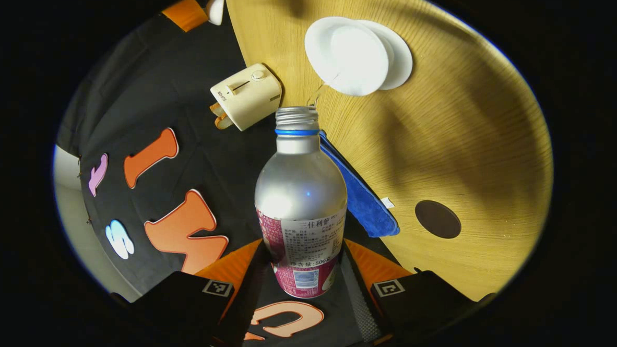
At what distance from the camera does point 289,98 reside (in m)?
0.417

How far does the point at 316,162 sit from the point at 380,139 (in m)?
0.175

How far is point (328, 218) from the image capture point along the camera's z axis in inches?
3.60

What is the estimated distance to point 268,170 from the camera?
9.7 centimetres

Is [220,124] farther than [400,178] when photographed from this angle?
Yes

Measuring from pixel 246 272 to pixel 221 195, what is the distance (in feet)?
1.549

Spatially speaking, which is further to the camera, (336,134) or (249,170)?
(249,170)

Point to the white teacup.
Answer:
(357, 54)

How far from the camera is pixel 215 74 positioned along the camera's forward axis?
0.427 metres

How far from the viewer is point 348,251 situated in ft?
0.380

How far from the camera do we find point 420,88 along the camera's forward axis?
0.116 metres

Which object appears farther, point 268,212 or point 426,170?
point 426,170

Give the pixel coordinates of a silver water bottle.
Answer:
(300, 193)

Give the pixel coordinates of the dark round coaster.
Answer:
(437, 219)

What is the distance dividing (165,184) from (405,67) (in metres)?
0.696

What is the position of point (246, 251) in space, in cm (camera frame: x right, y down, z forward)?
(-4.8, 6.9, 11.1)

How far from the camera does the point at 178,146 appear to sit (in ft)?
1.420

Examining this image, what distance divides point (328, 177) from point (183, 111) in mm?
596

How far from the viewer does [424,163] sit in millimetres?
179

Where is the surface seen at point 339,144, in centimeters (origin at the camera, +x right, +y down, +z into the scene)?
(6.5, -6.9, 34.0)
